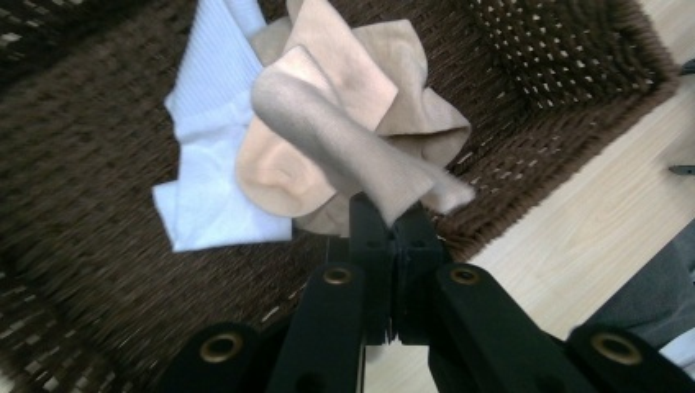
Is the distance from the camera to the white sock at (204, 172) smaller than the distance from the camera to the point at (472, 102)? yes
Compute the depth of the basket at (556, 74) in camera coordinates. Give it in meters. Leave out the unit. 0.256
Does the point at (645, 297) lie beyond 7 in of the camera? yes
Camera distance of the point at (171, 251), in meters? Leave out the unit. 0.253
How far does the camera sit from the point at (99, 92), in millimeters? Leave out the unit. 240
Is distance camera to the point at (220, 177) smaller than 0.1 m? no
